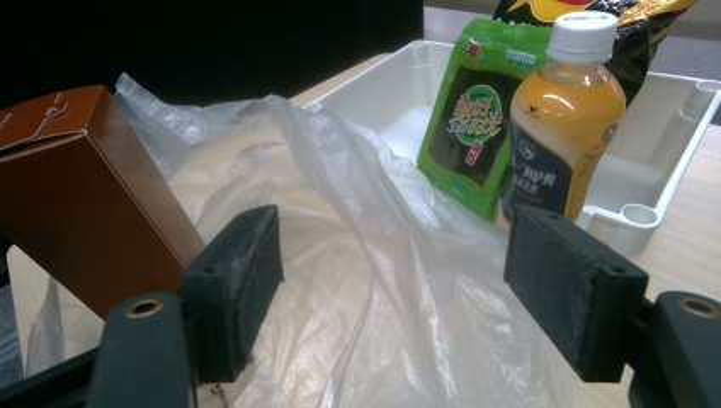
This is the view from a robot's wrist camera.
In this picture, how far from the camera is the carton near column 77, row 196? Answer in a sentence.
From where the picture was taken, the carton near column 77, row 196 is about 14.7 centimetres away.
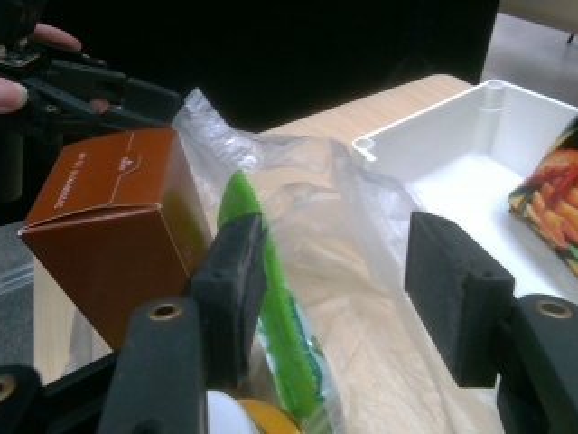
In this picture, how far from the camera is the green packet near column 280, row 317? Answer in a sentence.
From where the picture was taken, the green packet near column 280, row 317 is about 14.1 centimetres away.
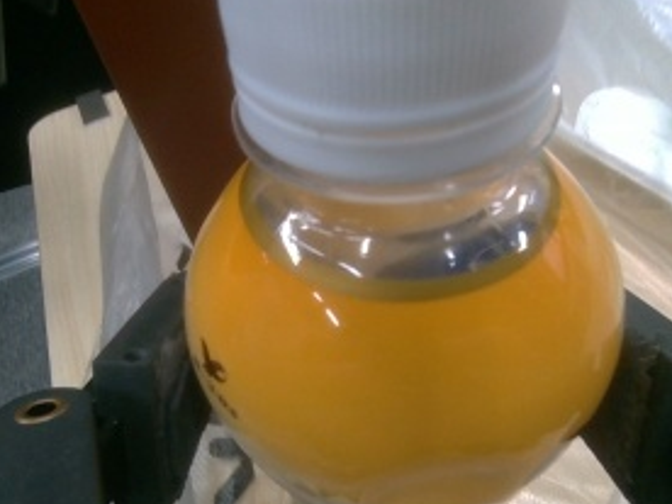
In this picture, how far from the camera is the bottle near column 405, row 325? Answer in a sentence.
From where the picture was taken, the bottle near column 405, row 325 is about 5.9 centimetres away.
